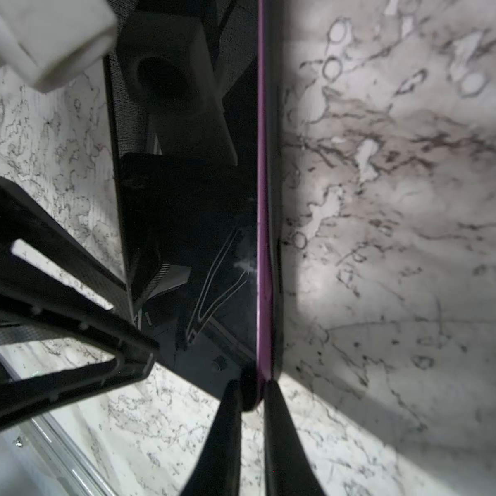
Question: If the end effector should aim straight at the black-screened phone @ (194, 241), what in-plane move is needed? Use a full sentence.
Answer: Before approaching the black-screened phone @ (194, 241), the arm must first move 2.0 centimetres to the left and 4.2 centimetres up.

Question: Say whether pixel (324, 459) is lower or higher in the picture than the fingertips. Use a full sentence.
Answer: In the picture, pixel (324, 459) appears lower than the fingertips.

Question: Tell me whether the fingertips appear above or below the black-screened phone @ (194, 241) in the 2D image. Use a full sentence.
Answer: In the 2D image, the fingertips are below the black-screened phone @ (194, 241).

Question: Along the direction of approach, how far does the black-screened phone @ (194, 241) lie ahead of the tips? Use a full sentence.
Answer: The remaining forward travel before the fingers are even with the black-screened phone @ (194, 241) is 2.7 centimetres.

